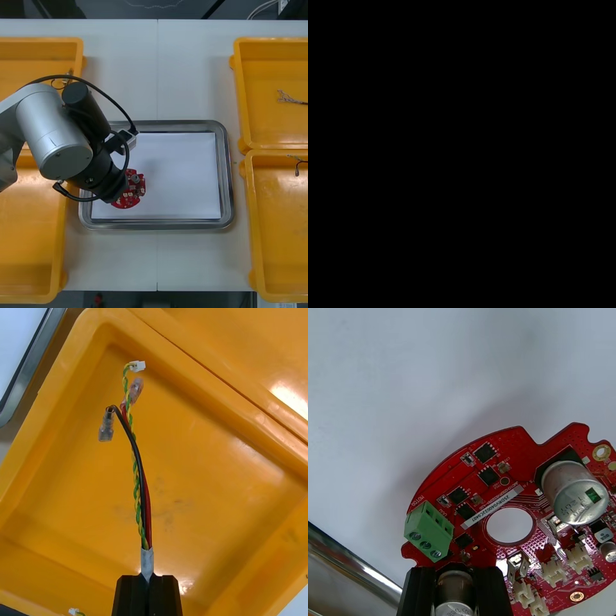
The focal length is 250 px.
What's the camera's distance to the surface at (267, 540) (cm)? Leave out the unit.
34.4

What's the camera's distance to the glossy yellow plastic bin seen at (218, 466) (cm)? Leave out the unit.
30.6

What's the camera's distance to the surface at (51, 378) (cm)? Leave out the unit.
20.1

What's the camera's distance to the surface at (148, 418) (cm)? Leave out the unit.
28.1

What's the camera's distance to the surface at (222, 374) (cm)? Leave out the unit.
21.3

What's the camera's distance to the surface at (96, 537) (cm)? Leave out the unit.
31.8

The surface at (268, 362) — depth (cm)? Leave out the unit.
27.5

